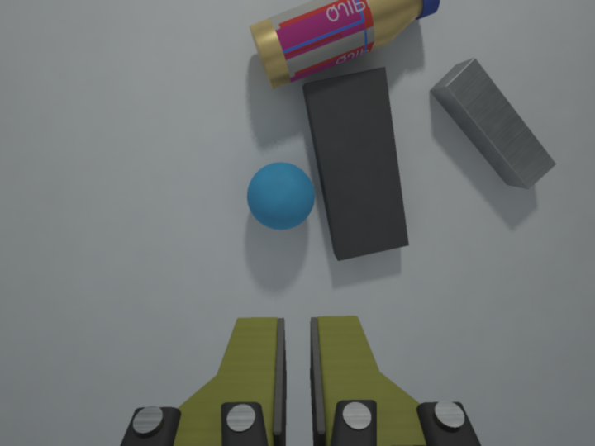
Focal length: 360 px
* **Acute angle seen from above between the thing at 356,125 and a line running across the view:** 78 degrees
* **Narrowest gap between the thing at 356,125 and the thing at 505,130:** 4.4 centimeters
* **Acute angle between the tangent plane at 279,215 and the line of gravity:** 67 degrees
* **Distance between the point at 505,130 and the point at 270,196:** 20.4 centimeters
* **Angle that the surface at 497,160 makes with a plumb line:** 0 degrees
